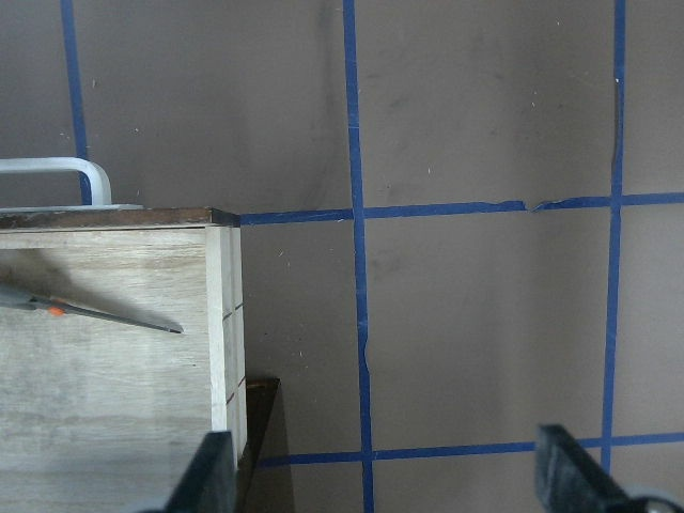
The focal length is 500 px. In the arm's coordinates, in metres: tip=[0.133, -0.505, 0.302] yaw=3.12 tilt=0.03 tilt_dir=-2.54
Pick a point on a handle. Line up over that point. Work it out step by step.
Handle: pixel (56, 165)
Where the gripper would land: (353, 292)
Offset right in the image ≈ -0.182 m
Offset up in the image ≈ 0.106 m
Image right, in the arm's axes = (cos(yaw), sin(yaw)) = (cos(3.12), sin(3.12)) = (-1.000, 0.022)
Image up, in the arm's axes = (-sin(yaw), cos(yaw)) = (-0.022, -1.000)
Move = offset right · image right + offset up · image up = -0.182 · (-1.000, 0.022) + 0.106 · (-0.022, -1.000) = (0.180, -0.110) m
New position = tip + move = (0.133, -0.505) + (0.180, -0.110) = (0.313, -0.615) m
Length of the move = √(0.180² + (-0.110)²) = 0.211 m
Already lined up (within 0.02 m)? 0.211 ≥ 0.02, so no
